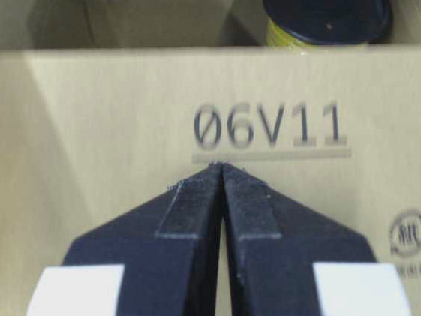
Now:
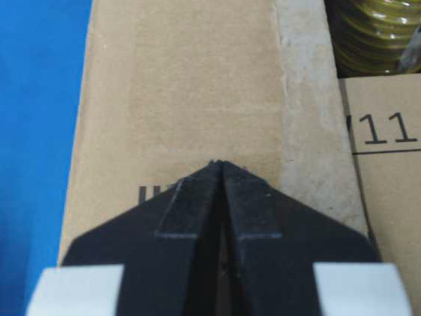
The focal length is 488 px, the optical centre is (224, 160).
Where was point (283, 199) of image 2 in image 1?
on the gripper
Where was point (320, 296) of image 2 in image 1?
on the gripper
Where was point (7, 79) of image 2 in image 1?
out of view
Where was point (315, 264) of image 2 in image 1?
on the gripper
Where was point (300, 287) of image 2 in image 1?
on the gripper
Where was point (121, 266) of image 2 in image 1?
on the gripper
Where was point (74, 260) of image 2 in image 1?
on the gripper
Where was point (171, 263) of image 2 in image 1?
on the gripper
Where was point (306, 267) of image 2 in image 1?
on the gripper
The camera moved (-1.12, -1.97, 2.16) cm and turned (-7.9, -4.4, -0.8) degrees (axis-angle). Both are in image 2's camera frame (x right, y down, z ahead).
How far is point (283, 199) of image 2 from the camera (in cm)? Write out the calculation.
Same point in image 1: it moves with the camera, so can't triangulate
Estimated depth ≈ 12.0 cm
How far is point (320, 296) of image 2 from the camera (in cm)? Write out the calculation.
Same point in image 1: it moves with the camera, so can't triangulate
Estimated depth ≈ 7.8 cm
